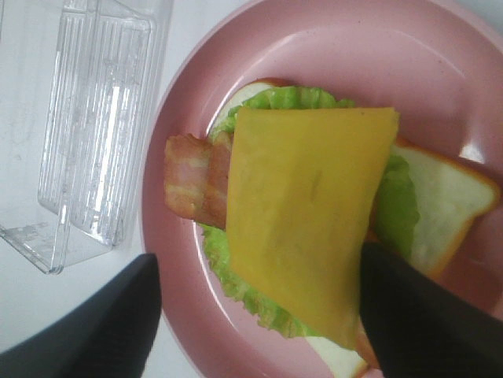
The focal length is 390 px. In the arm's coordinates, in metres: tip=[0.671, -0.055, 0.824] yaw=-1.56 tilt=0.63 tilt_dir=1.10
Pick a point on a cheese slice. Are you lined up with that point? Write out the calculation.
Cheese slice: at (308, 167)
Going straight down, the gripper lands at: (275, 263)
Offset right in the image ≈ 0.009 m
Offset up in the image ≈ 0.033 m
Image right, in the arm's axes = (cos(yaw), sin(yaw)) = (cos(-1.56), sin(-1.56)) = (0.011, -1.000)
Image up, in the arm's axes = (-sin(yaw), cos(yaw)) = (1.000, 0.011)
Move = offset right × image right + offset up × image up = 0.009 × (0.011, -1.000) + 0.033 × (1.000, 0.011) = (0.033, -0.009) m
Target = tip + move = (0.671, -0.055) + (0.033, -0.009) = (0.704, -0.064) m
Length of the move = √(0.033² + (-0.009)²) = 0.034 m
Lined up (within 0.02 m)? 0.034 ≥ 0.02, so no
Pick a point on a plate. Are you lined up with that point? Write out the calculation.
Plate: at (423, 58)
Going straight down, the gripper lands at: (275, 263)
Offset right in the image ≈ 0.034 m
Offset up in the image ≈ 0.076 m
Image right, in the arm's axes = (cos(yaw), sin(yaw)) = (cos(-1.56), sin(-1.56)) = (0.011, -1.000)
Image up, in the arm's axes = (-sin(yaw), cos(yaw)) = (1.000, 0.011)
Move = offset right × image right + offset up × image up = 0.034 × (0.011, -1.000) + 0.076 × (1.000, 0.011) = (0.076, -0.033) m
Target = tip + move = (0.671, -0.055) + (0.076, -0.033) = (0.747, -0.088) m
Length of the move = √(0.076² + (-0.033)²) = 0.083 m
Lined up (within 0.02 m)? 0.083 ≥ 0.02, so no
